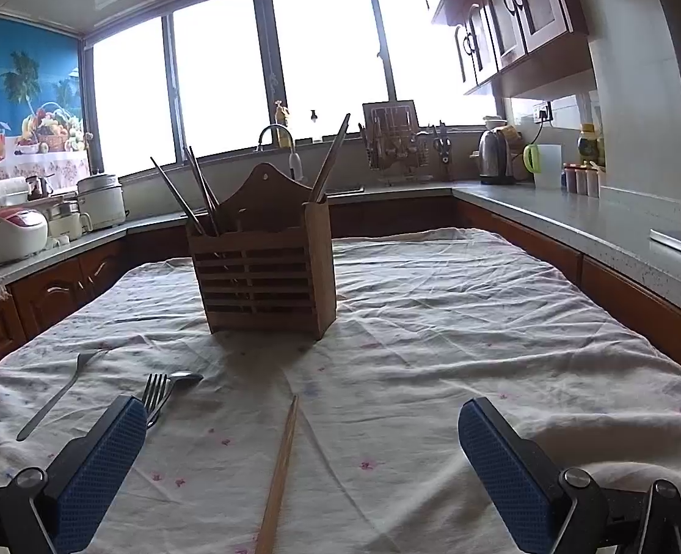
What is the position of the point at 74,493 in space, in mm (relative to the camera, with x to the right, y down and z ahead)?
(-56, 47, 55)

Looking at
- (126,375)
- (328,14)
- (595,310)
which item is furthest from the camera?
(328,14)

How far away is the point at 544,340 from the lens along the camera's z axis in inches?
12.42

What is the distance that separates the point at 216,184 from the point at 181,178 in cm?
24.8

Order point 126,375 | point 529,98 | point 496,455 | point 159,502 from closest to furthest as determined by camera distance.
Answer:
point 496,455, point 159,502, point 126,375, point 529,98

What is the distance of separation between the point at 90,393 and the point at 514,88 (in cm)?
198.8

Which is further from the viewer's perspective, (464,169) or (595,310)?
(464,169)

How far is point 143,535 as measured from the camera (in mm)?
150

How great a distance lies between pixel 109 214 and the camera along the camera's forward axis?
1.73m

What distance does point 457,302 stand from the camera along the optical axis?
43.6cm

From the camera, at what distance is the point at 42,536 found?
0.04 meters

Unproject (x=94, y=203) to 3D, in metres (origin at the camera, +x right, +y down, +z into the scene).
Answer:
(-1.292, -0.406, 1.661)

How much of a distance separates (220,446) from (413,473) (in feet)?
0.43

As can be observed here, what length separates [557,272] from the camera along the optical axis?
0.49m

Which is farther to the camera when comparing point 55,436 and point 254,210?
point 254,210

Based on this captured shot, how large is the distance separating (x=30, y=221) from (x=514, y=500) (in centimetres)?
168.8

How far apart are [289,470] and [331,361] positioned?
0.463ft

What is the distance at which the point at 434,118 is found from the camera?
2005 mm

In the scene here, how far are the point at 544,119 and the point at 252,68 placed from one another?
1.66 metres

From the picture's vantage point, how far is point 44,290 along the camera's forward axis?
3.311ft

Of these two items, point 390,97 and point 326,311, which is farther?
point 390,97

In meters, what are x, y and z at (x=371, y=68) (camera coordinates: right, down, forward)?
(0.205, -1.219, 1.964)

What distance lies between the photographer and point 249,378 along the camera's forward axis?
1.045ft
